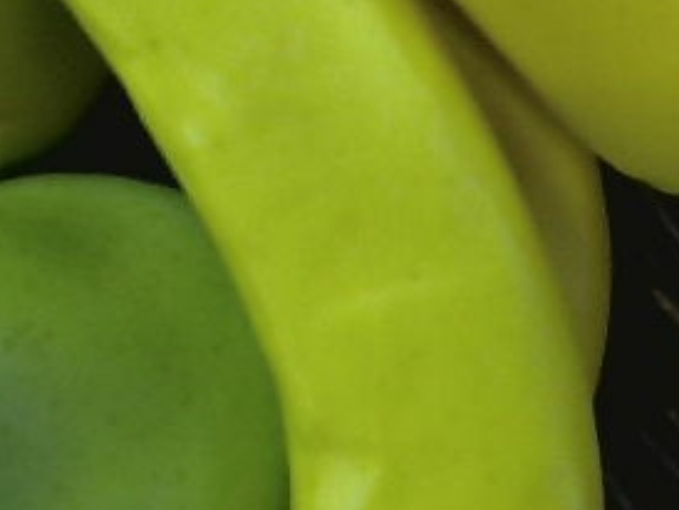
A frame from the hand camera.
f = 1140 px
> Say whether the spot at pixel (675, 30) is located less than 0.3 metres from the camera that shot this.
Yes
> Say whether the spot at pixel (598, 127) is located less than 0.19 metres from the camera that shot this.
Yes
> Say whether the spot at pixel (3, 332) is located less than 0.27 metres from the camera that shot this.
Yes
